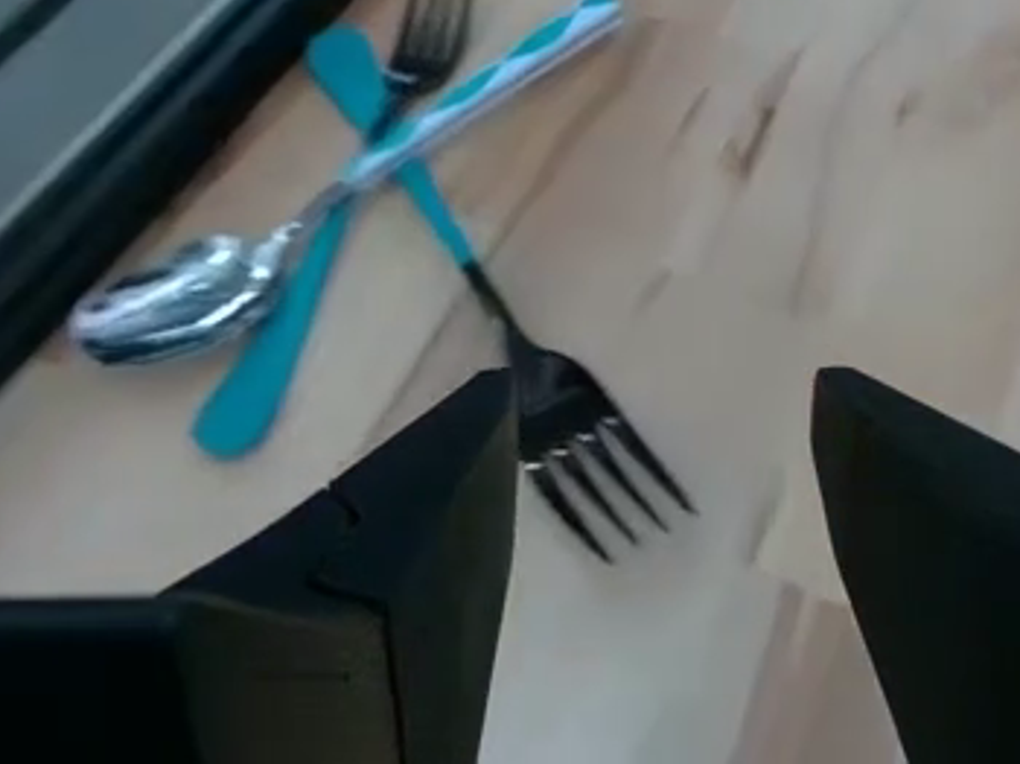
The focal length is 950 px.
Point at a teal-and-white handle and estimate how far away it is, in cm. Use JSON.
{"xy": [587, 21], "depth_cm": 28.5}
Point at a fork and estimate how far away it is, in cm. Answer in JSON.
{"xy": [575, 418], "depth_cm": 22.1}
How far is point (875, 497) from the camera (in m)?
0.09
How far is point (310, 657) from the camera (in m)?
0.05
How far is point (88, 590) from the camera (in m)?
0.21
